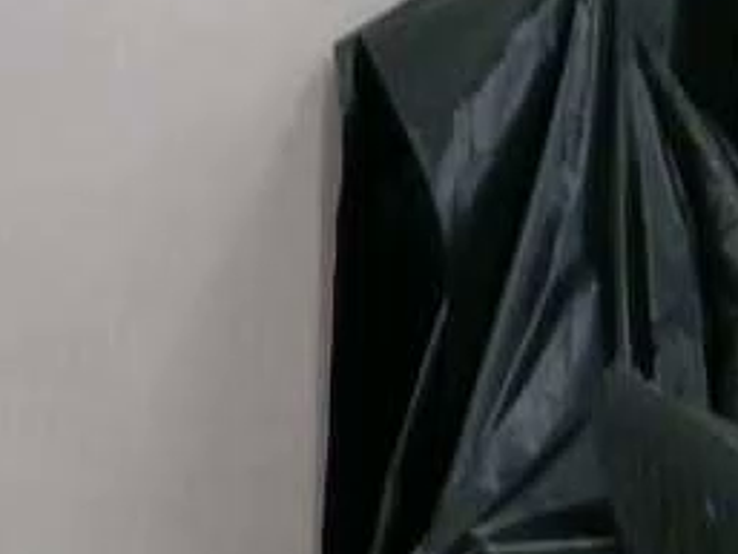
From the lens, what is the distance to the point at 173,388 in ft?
1.499

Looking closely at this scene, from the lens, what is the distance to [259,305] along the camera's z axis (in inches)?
18.49

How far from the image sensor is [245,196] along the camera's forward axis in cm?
46.4

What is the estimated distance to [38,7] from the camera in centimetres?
42.3

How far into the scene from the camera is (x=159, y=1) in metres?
0.443

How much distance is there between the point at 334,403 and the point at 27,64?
193 millimetres

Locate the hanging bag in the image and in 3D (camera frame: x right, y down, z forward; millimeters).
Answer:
(518, 420), at (60, 46, 411)

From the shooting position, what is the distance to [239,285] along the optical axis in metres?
0.466

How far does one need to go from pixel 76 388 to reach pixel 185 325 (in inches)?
2.32

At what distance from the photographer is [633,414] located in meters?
0.126

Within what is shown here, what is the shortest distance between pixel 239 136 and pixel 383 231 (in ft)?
0.255

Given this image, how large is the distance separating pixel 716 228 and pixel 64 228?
11.56 inches

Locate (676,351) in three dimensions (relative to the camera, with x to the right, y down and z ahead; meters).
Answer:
(0.127, 0.025, 0.439)

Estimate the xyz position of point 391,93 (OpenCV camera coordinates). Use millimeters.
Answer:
(8, -59, 422)

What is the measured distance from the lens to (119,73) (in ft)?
1.437
